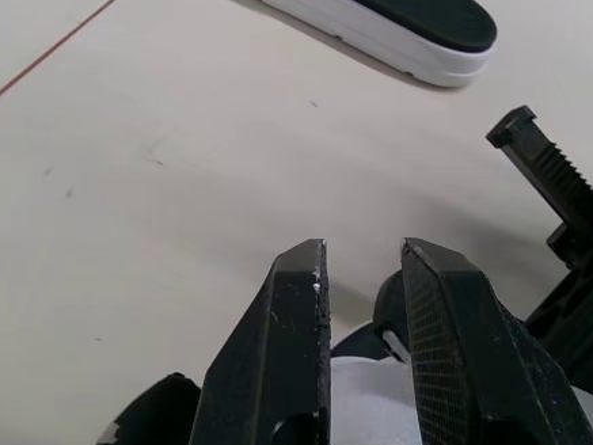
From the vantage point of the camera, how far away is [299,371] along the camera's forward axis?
6.3 cm

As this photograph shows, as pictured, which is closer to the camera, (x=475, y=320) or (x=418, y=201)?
(x=475, y=320)

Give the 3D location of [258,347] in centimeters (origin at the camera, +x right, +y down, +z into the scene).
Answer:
(-0.5, 1.6, 6.8)

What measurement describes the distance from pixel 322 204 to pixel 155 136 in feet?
0.243

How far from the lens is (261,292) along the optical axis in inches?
3.05

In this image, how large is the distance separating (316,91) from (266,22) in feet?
0.180

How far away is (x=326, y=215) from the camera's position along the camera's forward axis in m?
0.221

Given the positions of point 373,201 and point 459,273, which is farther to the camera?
point 373,201

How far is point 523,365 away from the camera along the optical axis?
64mm

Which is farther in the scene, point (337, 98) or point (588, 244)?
point (337, 98)

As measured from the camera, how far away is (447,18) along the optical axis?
301mm

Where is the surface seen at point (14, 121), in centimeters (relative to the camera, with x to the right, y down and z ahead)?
(-10.7, -3.8, 20.4)

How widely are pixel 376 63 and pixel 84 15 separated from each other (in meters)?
0.154

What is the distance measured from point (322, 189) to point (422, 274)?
149 mm

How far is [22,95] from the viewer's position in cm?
21.3

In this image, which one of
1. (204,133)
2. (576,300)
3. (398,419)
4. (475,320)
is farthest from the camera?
(204,133)

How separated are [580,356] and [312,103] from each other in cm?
17.1

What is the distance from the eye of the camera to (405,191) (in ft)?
0.800

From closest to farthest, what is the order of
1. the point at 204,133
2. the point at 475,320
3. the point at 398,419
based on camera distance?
the point at 475,320, the point at 398,419, the point at 204,133

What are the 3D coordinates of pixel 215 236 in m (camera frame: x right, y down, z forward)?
(-0.030, 0.005, 0.199)

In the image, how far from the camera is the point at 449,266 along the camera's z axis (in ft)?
0.261

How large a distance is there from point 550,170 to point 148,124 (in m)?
0.155

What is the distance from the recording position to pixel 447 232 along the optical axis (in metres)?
0.234
